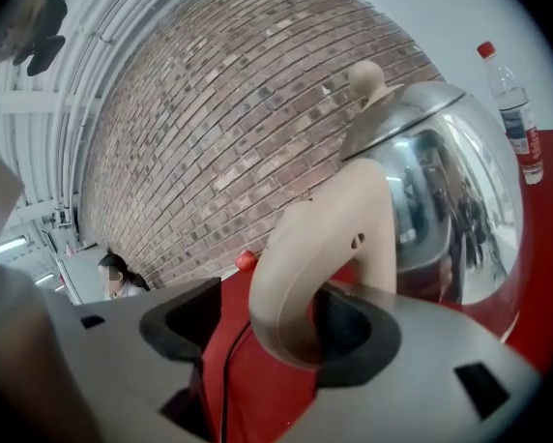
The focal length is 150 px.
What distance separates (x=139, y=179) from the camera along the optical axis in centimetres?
62.9

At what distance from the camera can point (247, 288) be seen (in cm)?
40.7

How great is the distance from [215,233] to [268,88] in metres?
0.62

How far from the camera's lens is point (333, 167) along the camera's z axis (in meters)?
0.44

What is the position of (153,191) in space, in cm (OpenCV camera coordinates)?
(-67.0, -15.6, 62.8)

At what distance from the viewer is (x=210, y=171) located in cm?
53.1

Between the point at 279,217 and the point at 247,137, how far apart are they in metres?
0.31

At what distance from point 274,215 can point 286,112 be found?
0.36 meters

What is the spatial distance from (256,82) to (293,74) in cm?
13.4

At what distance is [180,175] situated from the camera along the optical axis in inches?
22.23

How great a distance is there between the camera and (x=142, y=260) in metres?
0.86

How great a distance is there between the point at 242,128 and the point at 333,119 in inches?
12.40

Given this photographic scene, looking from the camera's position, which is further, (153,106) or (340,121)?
(153,106)

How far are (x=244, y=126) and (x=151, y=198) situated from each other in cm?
66.0

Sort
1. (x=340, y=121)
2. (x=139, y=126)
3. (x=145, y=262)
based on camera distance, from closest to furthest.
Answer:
(x=340, y=121) < (x=139, y=126) < (x=145, y=262)

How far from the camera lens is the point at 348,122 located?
0.39m

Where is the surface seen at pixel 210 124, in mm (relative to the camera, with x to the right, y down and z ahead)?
(-258, -382, 468)

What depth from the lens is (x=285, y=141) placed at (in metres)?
0.45

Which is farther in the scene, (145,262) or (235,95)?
(145,262)

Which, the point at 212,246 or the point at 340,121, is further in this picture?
the point at 212,246

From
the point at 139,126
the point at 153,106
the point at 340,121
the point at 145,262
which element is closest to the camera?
the point at 340,121

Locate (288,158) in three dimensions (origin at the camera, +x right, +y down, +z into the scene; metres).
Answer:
(0.043, -0.211, 0.461)

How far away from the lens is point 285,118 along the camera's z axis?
1.376ft
